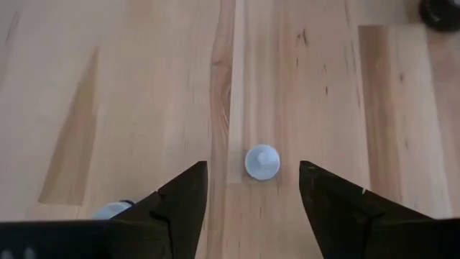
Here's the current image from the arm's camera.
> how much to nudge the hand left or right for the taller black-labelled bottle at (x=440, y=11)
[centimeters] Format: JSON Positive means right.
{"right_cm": 13}
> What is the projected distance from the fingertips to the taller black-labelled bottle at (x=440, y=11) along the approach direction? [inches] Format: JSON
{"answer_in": 3}
